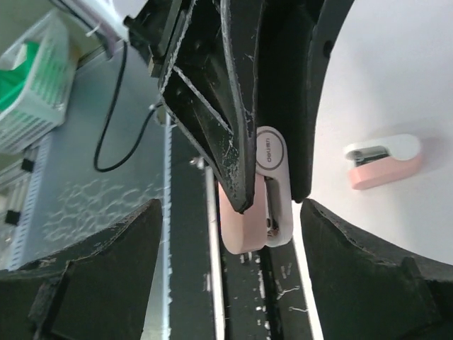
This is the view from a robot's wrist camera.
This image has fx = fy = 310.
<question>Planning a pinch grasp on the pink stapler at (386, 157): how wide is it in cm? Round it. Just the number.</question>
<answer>4</answer>
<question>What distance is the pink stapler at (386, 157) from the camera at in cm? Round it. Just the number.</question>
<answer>27</answer>
